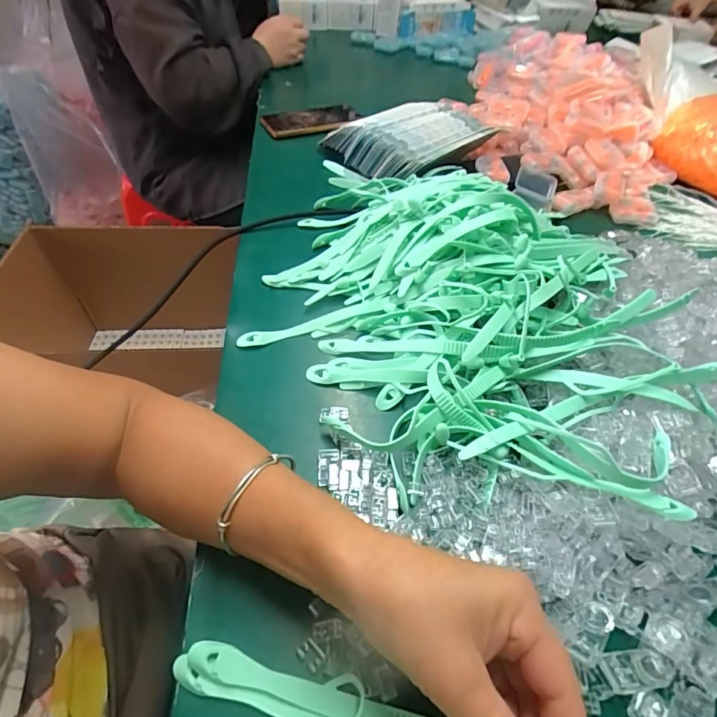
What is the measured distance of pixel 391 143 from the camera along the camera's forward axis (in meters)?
0.544

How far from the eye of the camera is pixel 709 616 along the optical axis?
0.872ft

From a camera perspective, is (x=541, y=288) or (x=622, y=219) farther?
(x=622, y=219)

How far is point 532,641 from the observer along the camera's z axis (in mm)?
184

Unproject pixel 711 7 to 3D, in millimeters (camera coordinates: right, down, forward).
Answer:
(871, -865, 1067)

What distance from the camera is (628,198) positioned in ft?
1.920

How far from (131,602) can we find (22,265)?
0.870 meters

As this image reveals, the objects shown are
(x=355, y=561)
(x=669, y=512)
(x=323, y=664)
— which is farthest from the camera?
(x=669, y=512)

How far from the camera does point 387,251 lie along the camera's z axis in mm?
441

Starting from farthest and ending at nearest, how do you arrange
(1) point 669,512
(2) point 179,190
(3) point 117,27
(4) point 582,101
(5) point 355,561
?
(2) point 179,190, (3) point 117,27, (4) point 582,101, (1) point 669,512, (5) point 355,561

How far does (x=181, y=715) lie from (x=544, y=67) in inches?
41.61

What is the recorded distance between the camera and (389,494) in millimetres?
306

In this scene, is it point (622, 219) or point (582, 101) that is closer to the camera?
point (622, 219)

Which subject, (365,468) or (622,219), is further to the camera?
(622,219)

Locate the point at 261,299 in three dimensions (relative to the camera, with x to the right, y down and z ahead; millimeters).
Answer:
(-100, -61, 445)

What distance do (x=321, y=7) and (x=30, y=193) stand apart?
1208 millimetres

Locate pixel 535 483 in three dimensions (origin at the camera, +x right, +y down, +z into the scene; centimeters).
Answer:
(12.6, 8.9, 30.8)

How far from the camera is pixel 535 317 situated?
1.362 feet

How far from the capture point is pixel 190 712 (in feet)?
0.758

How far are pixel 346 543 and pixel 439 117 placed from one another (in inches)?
23.10

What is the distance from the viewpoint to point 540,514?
0.961 ft

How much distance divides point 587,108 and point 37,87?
66.87 inches

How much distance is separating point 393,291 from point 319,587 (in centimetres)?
28.9
